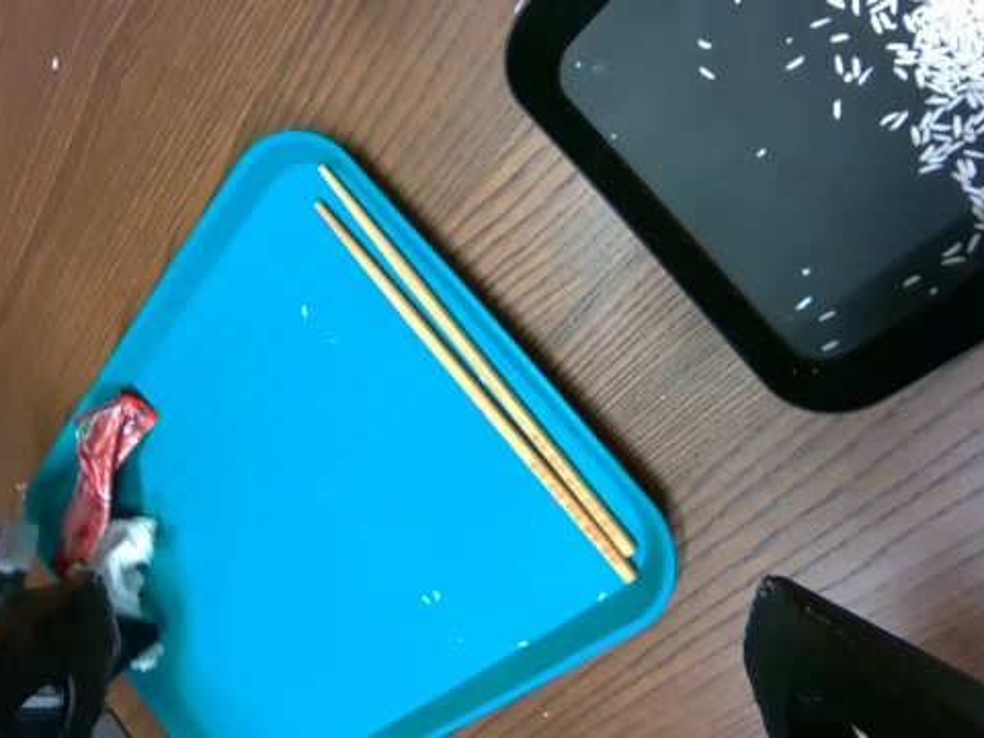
Operator: What side-to-side motion aligns the claw with the teal tray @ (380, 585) (m)? A rough figure will do. Tell me briefly.
Robot: From here, 0.03 m left.
Operator: how much further does the gripper need to advance to be level with the teal tray
I need it in m. A rough figure will do. Tell me briefly.
Robot: 0.23 m more.
Operator: Is the closest approach of the TCP's axis to the wooden stick @ (425, 298) within 0.01 m?
Robot: No
Operator: tcp to the wooden stick @ (425, 298) along the approach axis, how far
I need it in m. A rough figure will do. Tell me briefly.
Robot: 0.24 m from the fingertips.
